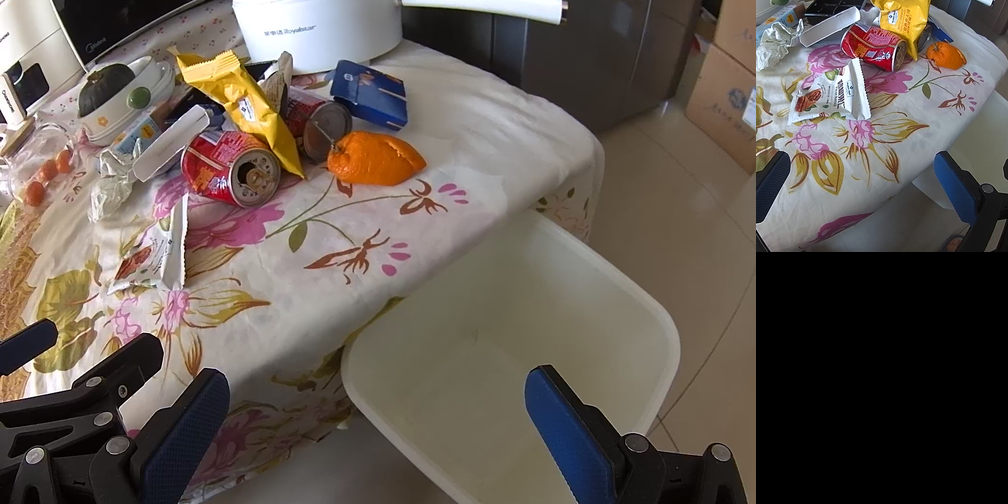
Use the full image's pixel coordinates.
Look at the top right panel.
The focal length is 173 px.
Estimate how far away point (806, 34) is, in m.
0.227
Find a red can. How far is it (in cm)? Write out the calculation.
Pixel: (873, 47)
Edge pixels: (844, 34), (904, 58)
Span in pixels = √((904 - 844)² + (58 - 34)²) = 65 px
Physical span ≈ 9.1 cm
Distance = focal length · physical span / span in pixels = 173 · 9.1 / 65 = 24.2 cm
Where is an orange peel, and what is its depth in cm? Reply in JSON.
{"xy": [947, 55], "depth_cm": 23.8}
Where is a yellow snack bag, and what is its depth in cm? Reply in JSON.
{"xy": [904, 13], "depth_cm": 21.0}
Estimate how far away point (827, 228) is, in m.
0.141
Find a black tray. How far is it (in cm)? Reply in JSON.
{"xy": [835, 6], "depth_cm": 32.0}
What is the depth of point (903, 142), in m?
0.185
